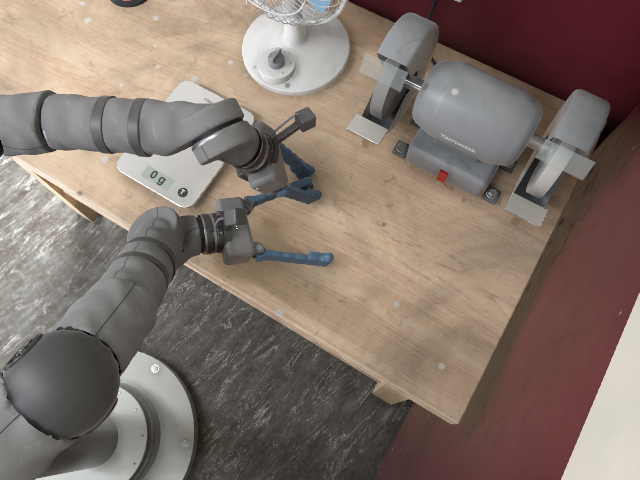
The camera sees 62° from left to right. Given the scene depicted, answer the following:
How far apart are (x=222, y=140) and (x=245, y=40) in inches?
17.63

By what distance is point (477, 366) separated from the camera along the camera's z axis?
0.839m

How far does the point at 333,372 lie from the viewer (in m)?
1.697

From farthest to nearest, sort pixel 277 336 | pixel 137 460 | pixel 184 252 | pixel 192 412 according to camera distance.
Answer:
pixel 277 336 → pixel 192 412 → pixel 137 460 → pixel 184 252

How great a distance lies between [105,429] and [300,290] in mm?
893

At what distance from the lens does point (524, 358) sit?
29.36 inches

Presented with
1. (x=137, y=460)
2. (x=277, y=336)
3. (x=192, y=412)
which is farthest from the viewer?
(x=277, y=336)

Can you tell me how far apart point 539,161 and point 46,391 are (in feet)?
2.587

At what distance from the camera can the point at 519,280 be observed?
883mm

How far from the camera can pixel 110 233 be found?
186.8 cm

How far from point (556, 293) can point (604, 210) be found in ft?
0.449

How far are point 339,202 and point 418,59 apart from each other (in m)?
0.269

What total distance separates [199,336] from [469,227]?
1108mm

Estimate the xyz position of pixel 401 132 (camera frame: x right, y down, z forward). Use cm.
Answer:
(15.0, -19.8, 97.9)

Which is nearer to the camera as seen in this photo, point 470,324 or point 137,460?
point 470,324

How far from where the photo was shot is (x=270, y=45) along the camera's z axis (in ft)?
3.313

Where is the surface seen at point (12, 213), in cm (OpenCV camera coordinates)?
(-110.1, -9.5, 190.0)

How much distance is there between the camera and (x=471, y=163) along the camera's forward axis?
0.894 metres

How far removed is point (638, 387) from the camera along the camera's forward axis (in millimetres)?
408

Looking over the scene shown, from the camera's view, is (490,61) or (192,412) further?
(192,412)

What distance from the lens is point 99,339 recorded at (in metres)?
0.522

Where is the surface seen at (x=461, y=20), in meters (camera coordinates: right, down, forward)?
(0.258, -0.400, 0.968)
